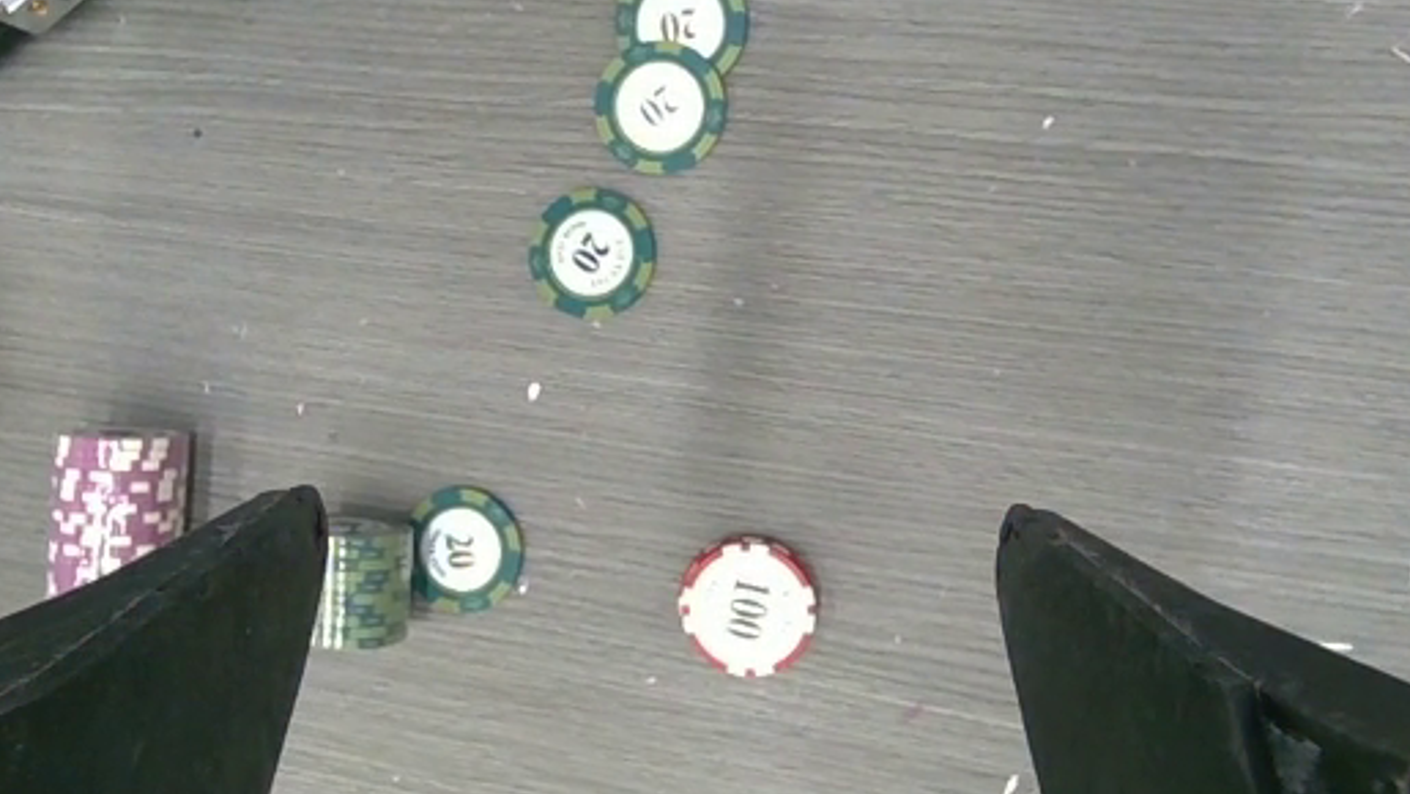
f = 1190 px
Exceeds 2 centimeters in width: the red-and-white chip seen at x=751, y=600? yes
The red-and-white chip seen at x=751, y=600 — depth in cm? 35.3 centimeters
